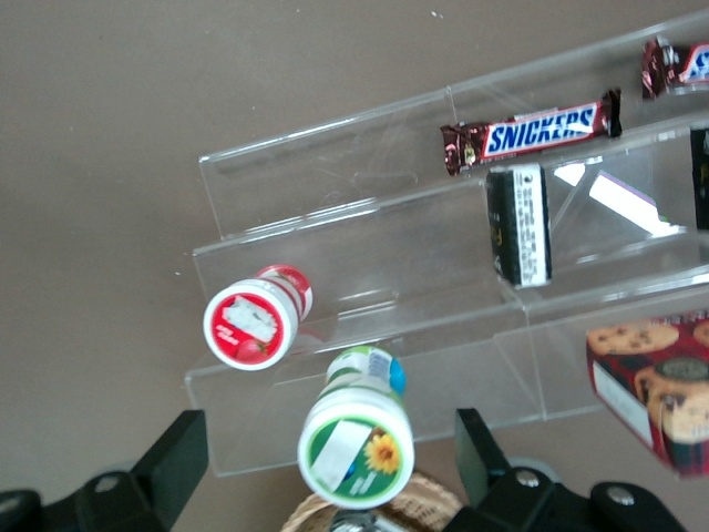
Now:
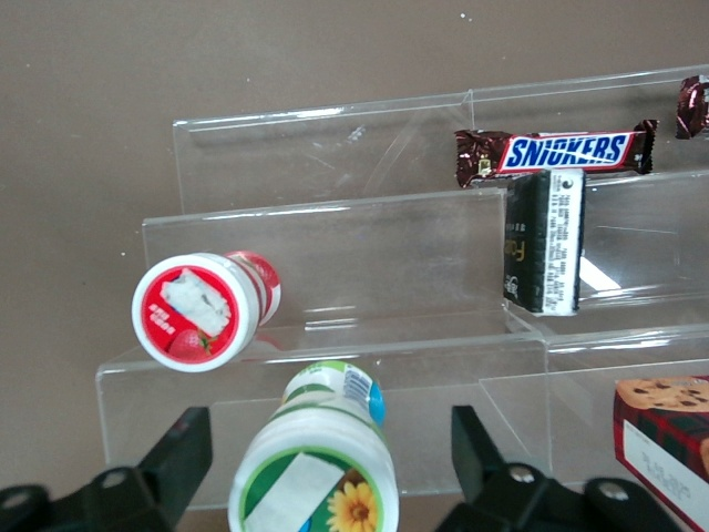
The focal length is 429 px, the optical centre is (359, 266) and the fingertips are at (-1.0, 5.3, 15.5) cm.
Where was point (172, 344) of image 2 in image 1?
[238, 351]
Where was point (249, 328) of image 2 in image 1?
[292, 332]
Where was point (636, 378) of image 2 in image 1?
[604, 326]
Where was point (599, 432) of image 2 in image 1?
[579, 371]
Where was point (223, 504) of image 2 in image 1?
[294, 461]
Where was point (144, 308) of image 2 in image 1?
[213, 329]
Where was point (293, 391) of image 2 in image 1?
[332, 374]
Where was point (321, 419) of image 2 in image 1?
[353, 395]
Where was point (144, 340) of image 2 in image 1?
[217, 352]
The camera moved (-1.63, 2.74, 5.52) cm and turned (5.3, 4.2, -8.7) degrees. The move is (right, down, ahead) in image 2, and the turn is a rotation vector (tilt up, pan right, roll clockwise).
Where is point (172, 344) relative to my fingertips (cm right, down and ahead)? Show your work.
Match in image 1: (238, 351)
Lens distortion: small
With the camera's turn undone = (238, 351) rotated by (-5.3, -4.2, 8.7) degrees = (185, 373)
Disparity in y = 373 - 344 = 29 px
Pixels from centre = 373 - 266 = 107 px
Depth = (focal length * move down - pixels from centre * move ahead) / disparity = (429 * 2.74 - 107 * 5.52) / 29 = (1175.46 - 590.64) / 29 = 584.82 / 29 = 20.2 cm
Right of the camera ~ -9.0 cm
Down from the camera ~ 3.7 cm
From the fingertips = (right, down, depth) - fingertips = (-9.0, 3.7, 20.2) - (-1.0, 5.3, 15.5) = (-8.0, -1.6, 4.7) cm
Would the fingertips close on that exact spot? no
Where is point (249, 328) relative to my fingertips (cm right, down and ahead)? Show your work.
Match in image 1: (292, 332)
Lens distortion: small
With the camera's turn undone = (292, 332) rotated by (-5.3, -4.2, 8.7) degrees = (245, 361)
Disparity in y = 361 - 328 = 33 px
Pixels from centre = 361 - 266 = 95 px
Depth = (focal length * move down - pixels from centre * move ahead) / disparity = (429 * 2.74 - 95 * 5.52) / 33 = (1175.46 - 524.4) / 33 = 651.06 / 33 = 19.7 cm
Right of the camera = (x - centre x) * depth / focal length = (249 - 359) * 19.7 / 429 = -5.1 cm
Down from the camera = (y - centre y) * depth / focal length = (328 - 266) * 19.7 / 429 = 2.8 cm
From the fingertips = (right, down, depth) - fingertips = (-5.1, 2.8, 19.7) - (-1.0, 5.3, 15.5) = (-4.1, -2.5, 4.2) cm
Would the fingertips close on that exact spot? no
